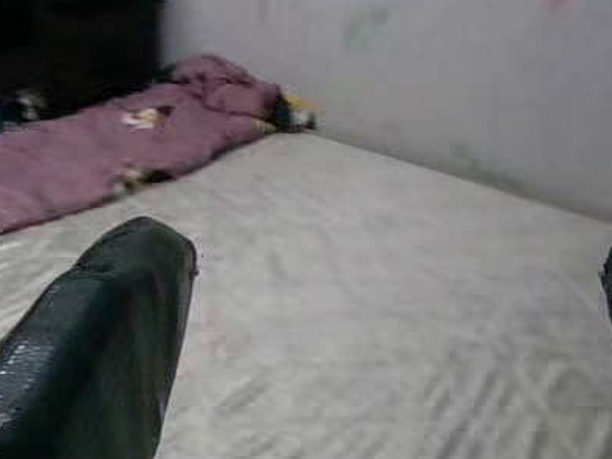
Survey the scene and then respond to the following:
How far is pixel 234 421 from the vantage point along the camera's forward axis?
2.261 ft

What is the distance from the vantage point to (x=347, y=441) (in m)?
0.668

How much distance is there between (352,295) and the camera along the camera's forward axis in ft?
3.018

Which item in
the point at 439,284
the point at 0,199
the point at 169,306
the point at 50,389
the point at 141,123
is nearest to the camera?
the point at 50,389

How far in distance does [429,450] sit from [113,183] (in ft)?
2.628

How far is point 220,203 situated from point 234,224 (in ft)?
0.294

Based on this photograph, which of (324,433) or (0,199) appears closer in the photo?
(324,433)

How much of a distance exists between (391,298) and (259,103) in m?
0.768

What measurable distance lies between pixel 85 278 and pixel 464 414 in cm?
69.3

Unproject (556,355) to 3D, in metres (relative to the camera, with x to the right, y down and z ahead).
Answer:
(0.330, 0.166, 0.808)

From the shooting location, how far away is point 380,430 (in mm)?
682

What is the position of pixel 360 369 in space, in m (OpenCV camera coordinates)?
(0.067, 0.172, 0.771)

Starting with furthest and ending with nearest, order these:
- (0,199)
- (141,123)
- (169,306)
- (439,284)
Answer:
(141,123) > (0,199) > (439,284) > (169,306)

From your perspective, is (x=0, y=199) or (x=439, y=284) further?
(x=0, y=199)

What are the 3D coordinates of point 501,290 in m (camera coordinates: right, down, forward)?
(0.298, 0.093, 0.942)

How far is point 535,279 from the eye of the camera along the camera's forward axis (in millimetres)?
973

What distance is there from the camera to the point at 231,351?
2.609 ft

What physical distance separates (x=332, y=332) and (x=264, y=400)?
0.513 ft

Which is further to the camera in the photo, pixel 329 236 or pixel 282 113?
pixel 282 113

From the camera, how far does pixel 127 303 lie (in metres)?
0.075

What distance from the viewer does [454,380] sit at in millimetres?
759

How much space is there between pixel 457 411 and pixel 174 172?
0.799 meters

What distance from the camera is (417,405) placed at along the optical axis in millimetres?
718
